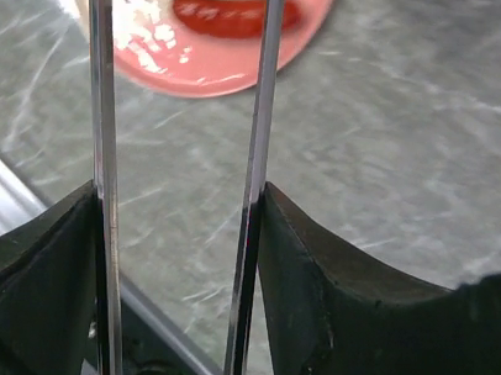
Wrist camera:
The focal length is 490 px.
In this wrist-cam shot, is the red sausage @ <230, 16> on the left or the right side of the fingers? right
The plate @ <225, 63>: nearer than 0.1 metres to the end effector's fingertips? nope
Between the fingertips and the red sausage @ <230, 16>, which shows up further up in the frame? the red sausage @ <230, 16>
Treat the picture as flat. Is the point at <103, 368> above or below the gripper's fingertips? below
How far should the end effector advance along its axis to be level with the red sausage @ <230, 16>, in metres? 0.200 metres
